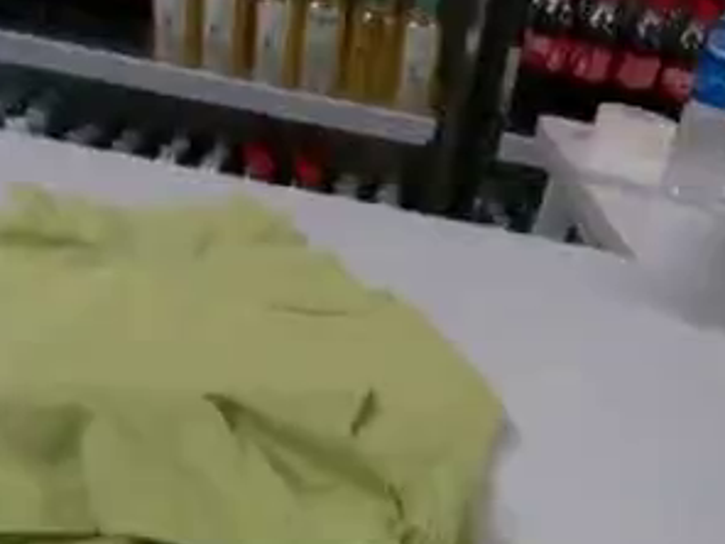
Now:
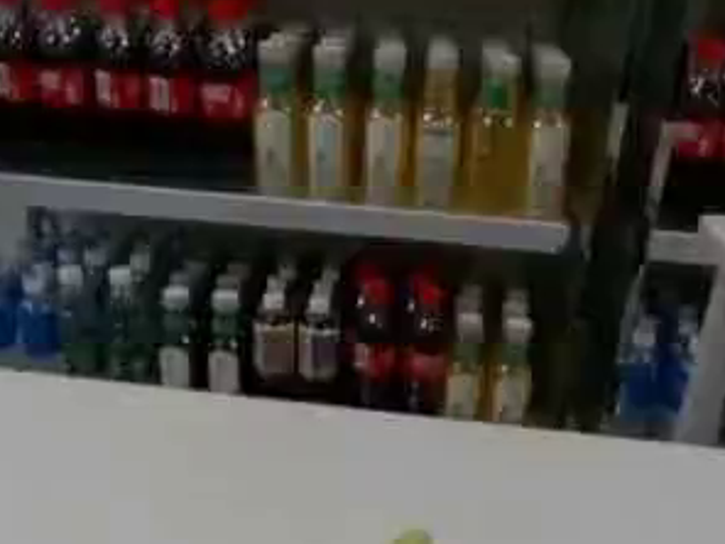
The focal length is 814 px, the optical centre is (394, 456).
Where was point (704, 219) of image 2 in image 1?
[540, 119]
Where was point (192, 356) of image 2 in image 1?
hidden
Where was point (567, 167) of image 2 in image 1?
[435, 67]
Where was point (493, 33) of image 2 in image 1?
out of view
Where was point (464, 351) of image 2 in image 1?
hidden
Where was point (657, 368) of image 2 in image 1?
hidden
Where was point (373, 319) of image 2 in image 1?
hidden
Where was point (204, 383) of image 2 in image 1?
hidden
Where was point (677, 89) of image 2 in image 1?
[532, 3]
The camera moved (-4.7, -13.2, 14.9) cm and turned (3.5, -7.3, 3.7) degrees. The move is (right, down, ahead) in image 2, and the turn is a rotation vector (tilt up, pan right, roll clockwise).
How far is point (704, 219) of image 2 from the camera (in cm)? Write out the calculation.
Match in image 1: (540, 119)
Lens distortion: small
Without the rotation = (540, 119) rotated by (-3.5, 7.3, -3.7) degrees = (624, 155)
Shift in x = 624 − 704 = -80 px
Pixels from centre = 624 − 394 = 230 px
Depth = (focal length × move right − pixels from centre × move ahead) / shift = (814 × (-4.7) − 230 × 14.9) / (-80) = (-3825.8 − 3427) / (-80) = -7252.8 / (-80) = 90.7 cm
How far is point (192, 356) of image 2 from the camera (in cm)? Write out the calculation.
Match in image 1: hidden, so can't triangulate
Depth by eye ≈ 123.0 cm
